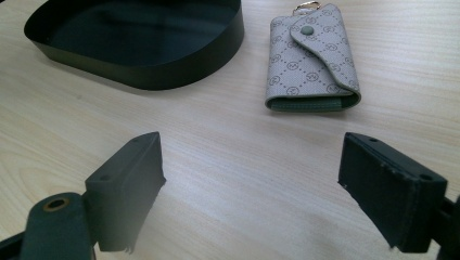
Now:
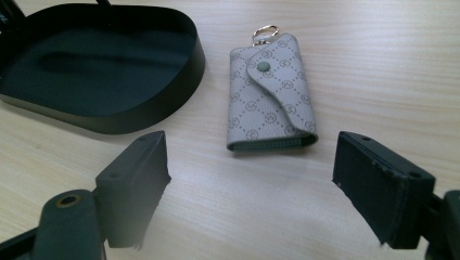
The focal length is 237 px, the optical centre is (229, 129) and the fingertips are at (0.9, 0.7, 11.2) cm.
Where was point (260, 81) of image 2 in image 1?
[303, 42]
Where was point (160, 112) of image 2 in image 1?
[197, 71]
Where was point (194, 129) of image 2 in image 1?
[231, 89]
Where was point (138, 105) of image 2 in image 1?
[174, 61]
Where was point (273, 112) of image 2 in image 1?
[316, 71]
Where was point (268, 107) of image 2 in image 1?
[310, 67]
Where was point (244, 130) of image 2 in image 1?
[285, 86]
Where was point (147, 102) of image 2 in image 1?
[183, 59]
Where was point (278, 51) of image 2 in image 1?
[322, 18]
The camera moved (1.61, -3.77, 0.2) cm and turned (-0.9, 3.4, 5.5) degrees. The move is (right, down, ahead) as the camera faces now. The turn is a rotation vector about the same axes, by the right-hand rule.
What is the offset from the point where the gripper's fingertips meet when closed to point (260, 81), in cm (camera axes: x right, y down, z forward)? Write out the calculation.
Same point in image 1: (303, 42)
Lens distortion: small
Without the rotation = (303, 42) rotated by (0.9, -3.4, -5.5) degrees = (280, 33)
Parallax in y = 33 − 81 = -48 px
Pixels from centre = 33 − 129 = -96 px
Depth = (focal length × move down − pixels from centre × move ahead) ÷ parallax = (237 × (-3.77) − (-96) × 0.2) ÷ (-48) = (-893.49 − (-19.2)) ÷ (-48) = -874.29 ÷ (-48) = 18.2 cm
Right of the camera = (x − centre x) × depth ÷ focal length = (260 − 229) × 18.2 ÷ 237 = 2.4 cm
Down from the camera = (y − centre y) × depth ÷ focal length = (81 − 129) × 18.2 ÷ 237 = -3.7 cm
From the fingertips = (right, down, depth) − fingertips = (2.4, -3.7, 18.2) − (0.9, 0.7, 11.2) = (1.5, -4.4, 7.0) cm
Would the fingertips close on that exact spot? no
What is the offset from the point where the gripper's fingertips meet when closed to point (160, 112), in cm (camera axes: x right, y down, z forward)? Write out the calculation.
Same point in image 1: (197, 71)
Lens distortion: small
Without the rotation = (197, 71) rotated by (0.9, -3.4, -5.5) degrees = (177, 70)
Parallax in y = 70 − 112 = -42 px
Pixels from centre = 70 − 129 = -59 px
Depth = (focal length × move down − pixels from centre × move ahead) ÷ parallax = (237 × (-3.77) − (-59) × 0.2) ÷ (-42) = (-893.49 − (-11.8)) ÷ (-42) = -881.69 ÷ (-42) = 21.0 cm
Right of the camera = (x − centre x) × depth ÷ focal length = (160 − 229) × 21.0 ÷ 237 = -6.1 cm
Down from the camera = (y − centre y) × depth ÷ focal length = (112 − 129) × 21.0 ÷ 237 = -1.5 cm
From the fingertips = (right, down, depth) − fingertips = (-6.1, -1.5, 21.0) − (0.9, 0.7, 11.2) = (-7.0, -2.2, 9.8) cm
Would the fingertips close on that exact spot? no
